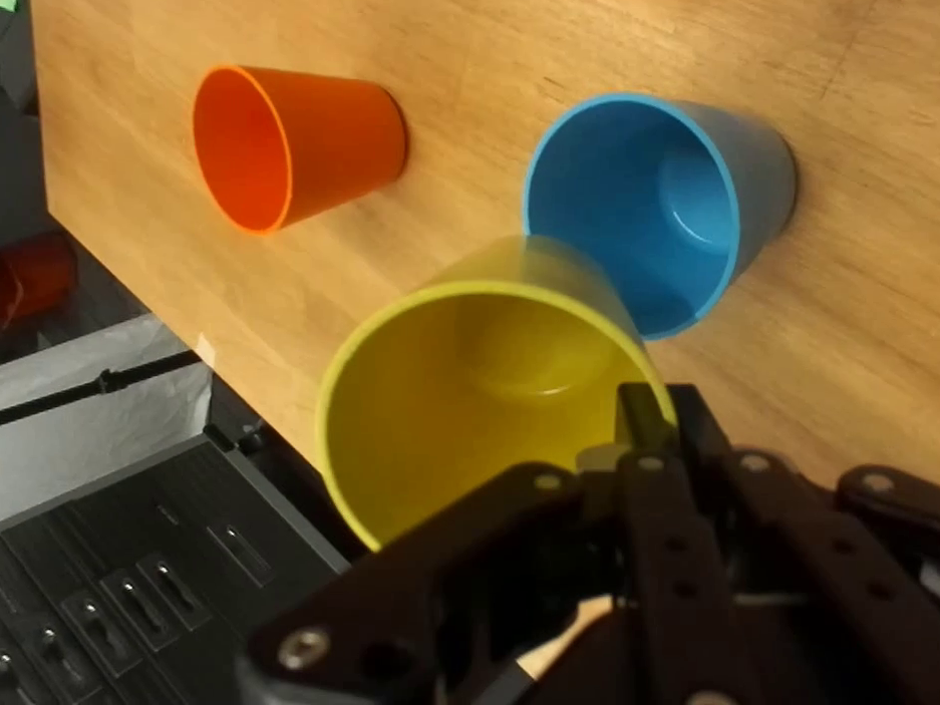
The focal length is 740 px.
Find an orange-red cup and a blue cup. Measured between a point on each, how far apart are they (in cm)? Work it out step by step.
Orange-red cup: pixel (299, 131), depth ≈ 33.0 cm
Blue cup: pixel (660, 190), depth ≈ 30.3 cm
Offset across the image ≈ 16.0 cm
Depth offset = 33.0 - 30.3 = 2.7 cm
Total distance = sqrt(offset across the image^2 + depth offset^2) = sqrt(16.0^2 + 2.7^2) = 16.2 cm
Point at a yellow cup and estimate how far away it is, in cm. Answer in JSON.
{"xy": [473, 377], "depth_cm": 23.1}
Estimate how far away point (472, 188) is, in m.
0.371
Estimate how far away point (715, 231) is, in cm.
29.5
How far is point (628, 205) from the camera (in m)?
0.293
